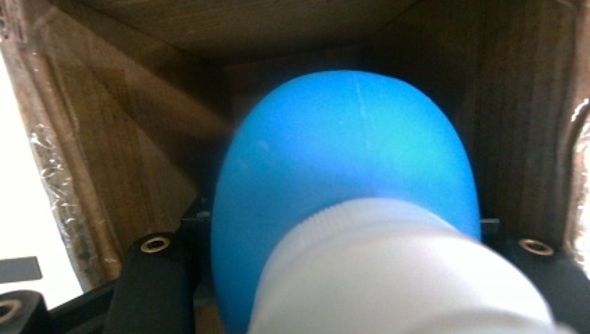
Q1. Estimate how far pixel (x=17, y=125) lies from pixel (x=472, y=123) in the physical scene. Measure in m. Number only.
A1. 0.299

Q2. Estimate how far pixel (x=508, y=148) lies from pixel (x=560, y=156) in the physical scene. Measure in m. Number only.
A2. 0.014

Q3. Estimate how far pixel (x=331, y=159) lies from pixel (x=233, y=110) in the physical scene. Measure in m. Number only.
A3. 0.154

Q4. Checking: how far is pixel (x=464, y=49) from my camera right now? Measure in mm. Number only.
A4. 88

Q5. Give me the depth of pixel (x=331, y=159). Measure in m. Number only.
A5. 0.067

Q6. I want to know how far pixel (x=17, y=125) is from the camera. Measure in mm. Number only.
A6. 229

